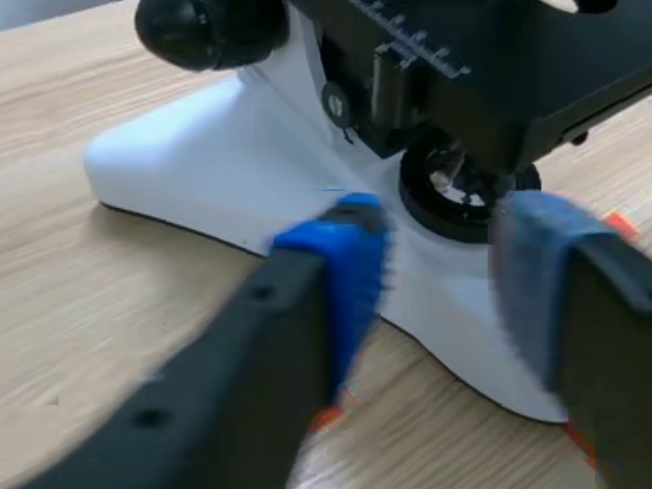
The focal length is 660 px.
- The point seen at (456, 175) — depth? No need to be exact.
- 11 inches.
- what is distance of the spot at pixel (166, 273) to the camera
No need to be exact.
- 14 inches.
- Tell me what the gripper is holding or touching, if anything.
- The gripper's fingers are open and do not appear to be holding anything.
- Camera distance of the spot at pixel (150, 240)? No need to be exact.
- 15 inches.
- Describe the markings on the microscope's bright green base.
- The microscope's base is white, not bright green, and no clear markings can be made out on it.
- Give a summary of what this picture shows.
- A close-up view shows the lower part of a microscope with a white base and black stage on a light wood-grain surface, with two blurry blue-tipped gripper fingers in the foreground.
